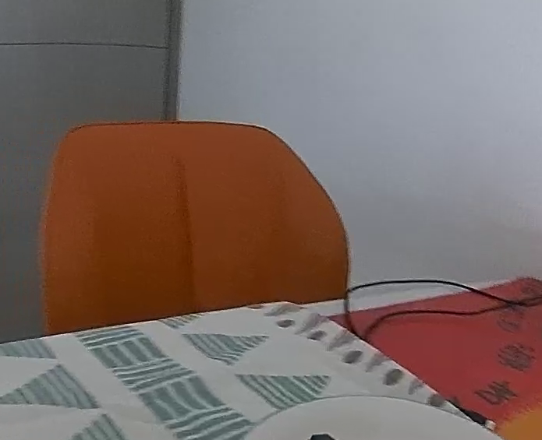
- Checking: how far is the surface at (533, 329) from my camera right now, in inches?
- Roughly 25.7 inches from the viewpoint.
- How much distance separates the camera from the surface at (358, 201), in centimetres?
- That's 122.1 centimetres.
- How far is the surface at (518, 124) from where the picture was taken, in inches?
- 35.4 inches, roughly.
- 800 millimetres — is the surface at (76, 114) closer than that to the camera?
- No
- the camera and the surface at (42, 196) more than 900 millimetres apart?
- Yes
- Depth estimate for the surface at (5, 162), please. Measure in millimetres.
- Around 1500 millimetres.
